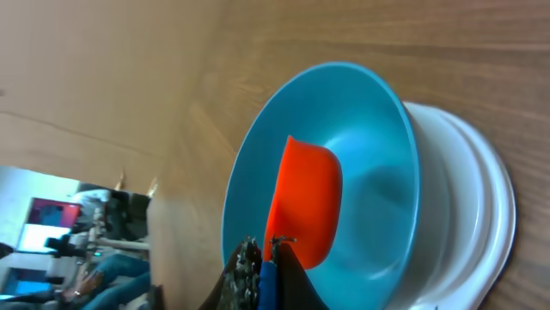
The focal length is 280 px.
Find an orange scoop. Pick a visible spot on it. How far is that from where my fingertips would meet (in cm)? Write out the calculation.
Where the fingertips would meet: pixel (271, 256), depth ≈ 9.5 cm
Orange scoop: pixel (304, 211), depth ≈ 12.3 cm
Ahead = object depth - fingertip depth = 12.3 - 9.5 = 2.8 cm
Right of the fingertips ≈ 1.4 cm
Down from the fingertips ≈ -1.0 cm
Total distance = sqrt(ahead^2 + right^2 + down^2) = sqrt(2.8^2 + 1.4^2 + (-1.0)^2) = 3.3 cm
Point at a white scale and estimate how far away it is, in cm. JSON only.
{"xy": [465, 237], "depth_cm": 14.2}
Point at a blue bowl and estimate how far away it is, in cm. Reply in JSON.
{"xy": [337, 108], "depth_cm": 20.5}
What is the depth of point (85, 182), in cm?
91.3
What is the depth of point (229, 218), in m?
0.230
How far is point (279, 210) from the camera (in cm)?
12.1
